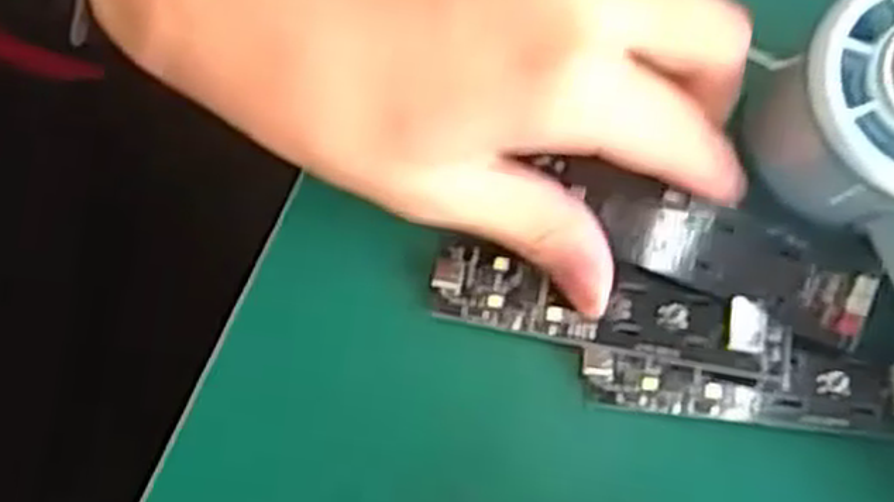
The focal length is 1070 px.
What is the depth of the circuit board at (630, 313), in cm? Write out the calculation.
Opposite edges: (430, 270), (780, 343)
Real size ≈ 9.4 cm
Apparent size = √((780 − 430)² + (343 − 270)²) = 358 px
Distance = focal length × real size ÷ apparent size = 1070 × 9.4 ÷ 358 = 28.1 cm
